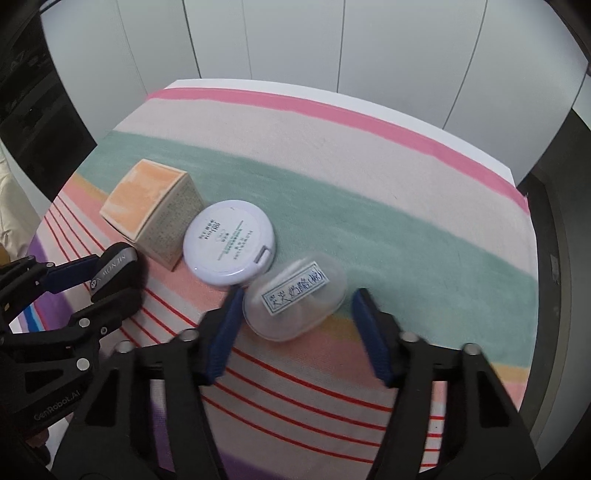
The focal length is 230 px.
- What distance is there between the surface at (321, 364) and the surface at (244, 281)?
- About 62mm.
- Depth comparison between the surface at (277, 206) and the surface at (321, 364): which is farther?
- The surface at (277, 206) sits farther back.
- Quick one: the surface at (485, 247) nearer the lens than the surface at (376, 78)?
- Yes
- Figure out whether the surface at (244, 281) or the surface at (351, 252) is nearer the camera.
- Looks like the surface at (244, 281).
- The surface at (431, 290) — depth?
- Close to 125mm.
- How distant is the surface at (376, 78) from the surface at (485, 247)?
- It's about 835mm.
